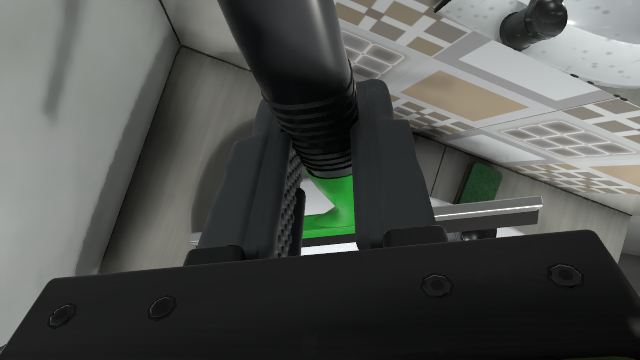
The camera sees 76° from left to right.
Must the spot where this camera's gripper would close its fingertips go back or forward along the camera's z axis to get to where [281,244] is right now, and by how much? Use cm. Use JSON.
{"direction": "back", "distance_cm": 4.6}

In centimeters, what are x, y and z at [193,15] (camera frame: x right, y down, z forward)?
(-12.9, -16.8, 42.0)

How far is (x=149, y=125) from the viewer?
1.740 ft

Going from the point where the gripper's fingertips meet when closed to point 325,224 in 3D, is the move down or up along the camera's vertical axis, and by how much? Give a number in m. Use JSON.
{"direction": "down", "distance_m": 0.049}

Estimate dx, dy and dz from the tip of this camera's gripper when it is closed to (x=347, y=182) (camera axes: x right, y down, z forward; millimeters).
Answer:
(8, 23, 12)

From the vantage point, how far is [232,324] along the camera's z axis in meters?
0.061

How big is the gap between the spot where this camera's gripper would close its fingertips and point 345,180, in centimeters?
2.5

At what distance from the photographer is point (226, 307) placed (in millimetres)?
64

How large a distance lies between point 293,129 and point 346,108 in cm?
1.7

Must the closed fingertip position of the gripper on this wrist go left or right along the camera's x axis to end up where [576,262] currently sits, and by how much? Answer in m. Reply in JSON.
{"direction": "right", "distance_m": 0.034}

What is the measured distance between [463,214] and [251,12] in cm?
20.5

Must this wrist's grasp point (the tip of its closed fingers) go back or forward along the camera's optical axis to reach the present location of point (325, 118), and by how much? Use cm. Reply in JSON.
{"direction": "back", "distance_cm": 4.1}

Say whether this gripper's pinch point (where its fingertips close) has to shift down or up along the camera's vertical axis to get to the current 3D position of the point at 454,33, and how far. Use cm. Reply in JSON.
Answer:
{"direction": "up", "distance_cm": 8.1}

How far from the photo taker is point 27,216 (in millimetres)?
293

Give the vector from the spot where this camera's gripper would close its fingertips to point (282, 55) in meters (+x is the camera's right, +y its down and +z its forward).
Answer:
(-0.011, -0.003, -0.068)

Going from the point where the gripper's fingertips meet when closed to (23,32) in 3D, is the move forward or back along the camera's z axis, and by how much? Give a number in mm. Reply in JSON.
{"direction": "forward", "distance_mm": 68}

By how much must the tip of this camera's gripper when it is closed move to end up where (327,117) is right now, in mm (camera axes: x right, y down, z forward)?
(-1, 5, -42)

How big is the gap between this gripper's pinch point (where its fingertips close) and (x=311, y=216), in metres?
0.113

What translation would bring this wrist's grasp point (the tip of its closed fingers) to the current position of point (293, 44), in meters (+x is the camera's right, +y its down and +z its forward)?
(-0.008, -0.005, -0.071)
